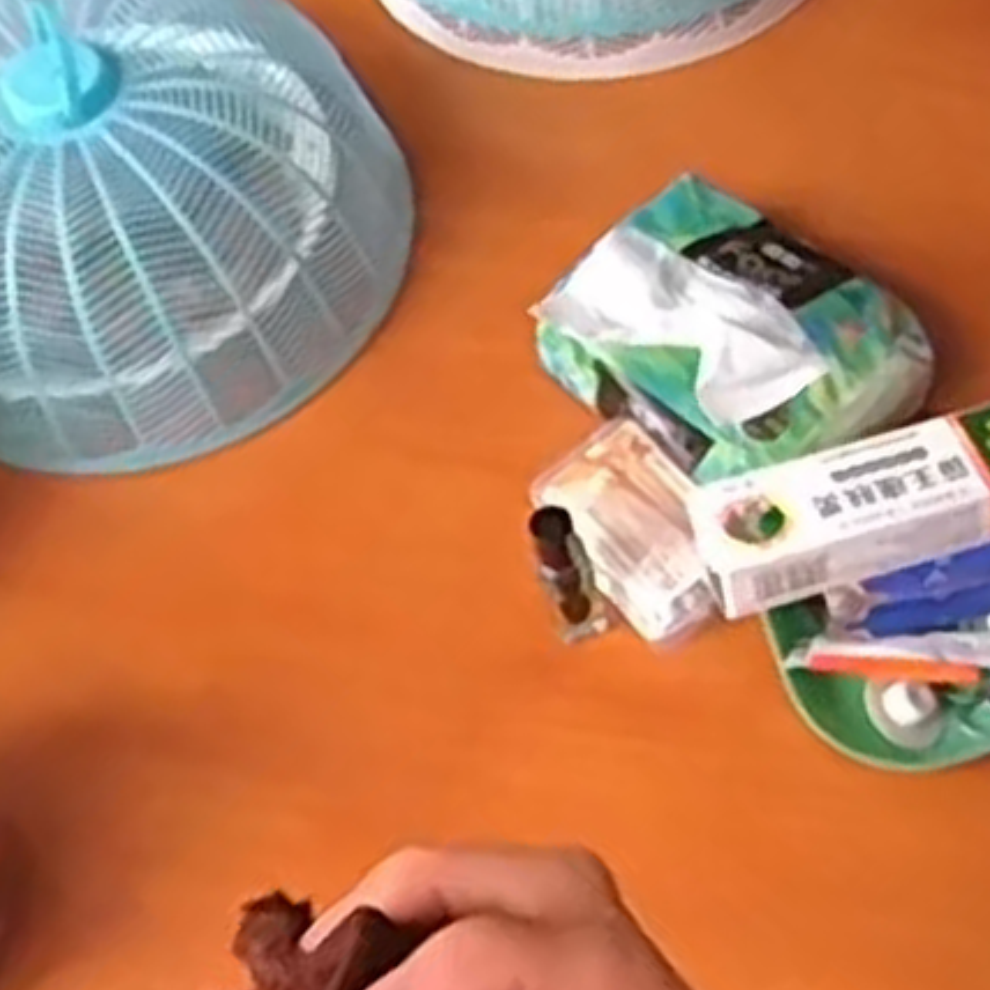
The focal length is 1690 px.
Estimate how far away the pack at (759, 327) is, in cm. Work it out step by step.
Edge pixels: (608, 232), (910, 422)
Actual size: about 14.4 cm
Size in the image = sqrt((910 - 608)^2 + (422 - 232)^2) = 357 px
Depth = focal length * actual size / size in the image = 1690 * 14.4 / 357 = 68.2 cm
